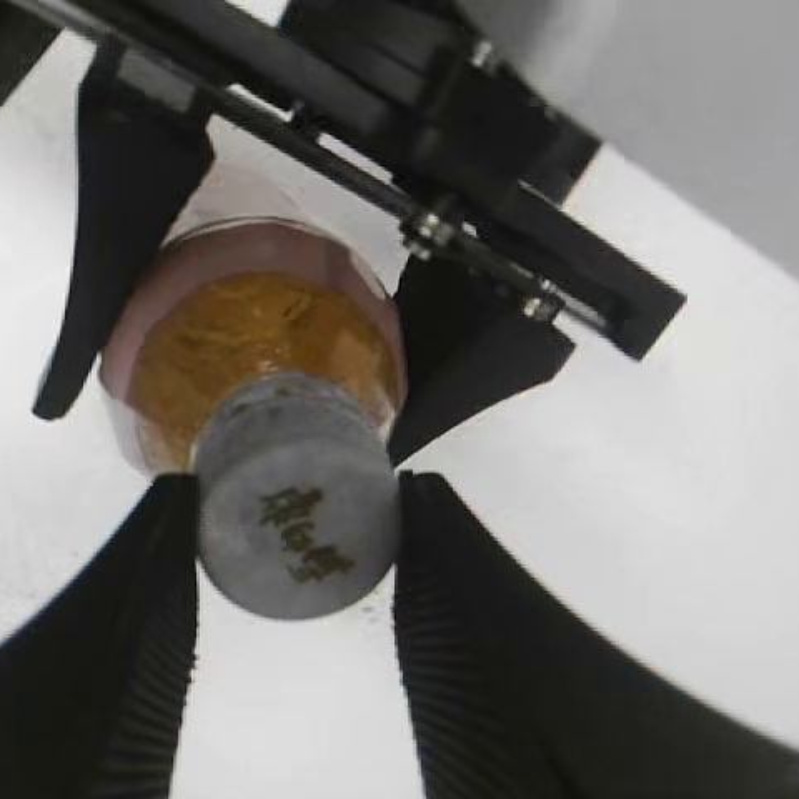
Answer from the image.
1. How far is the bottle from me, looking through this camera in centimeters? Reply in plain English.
The camera's distance to the bottle comes out to 14.1 cm.
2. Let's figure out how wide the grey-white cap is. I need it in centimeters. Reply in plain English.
To grasp the grey-white cap, the gripper must open about 2.6 cm.
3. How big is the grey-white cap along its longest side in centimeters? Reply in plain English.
The estimated length of the grey-white cap is 3.7 cm.
